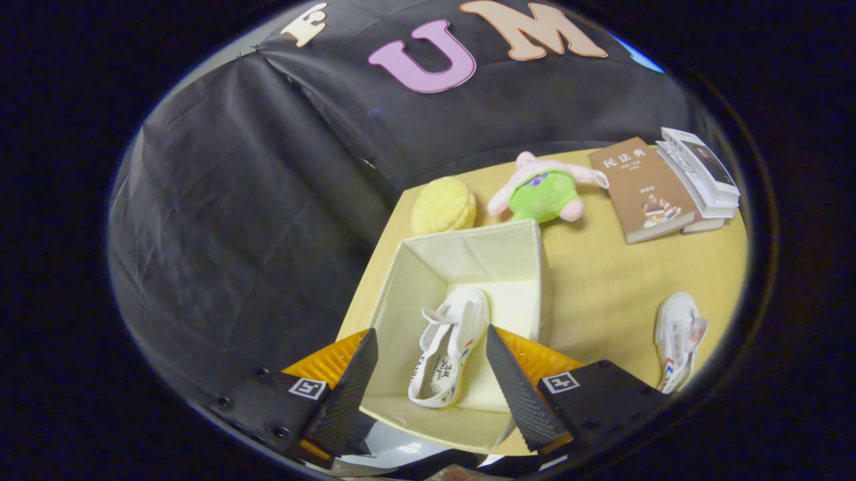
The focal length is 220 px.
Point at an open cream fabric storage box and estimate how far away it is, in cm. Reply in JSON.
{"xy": [468, 257], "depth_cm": 30.9}
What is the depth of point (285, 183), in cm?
57.8
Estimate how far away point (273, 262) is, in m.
0.556
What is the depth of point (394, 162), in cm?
81.7
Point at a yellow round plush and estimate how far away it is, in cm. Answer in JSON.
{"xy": [443, 206], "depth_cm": 46.4}
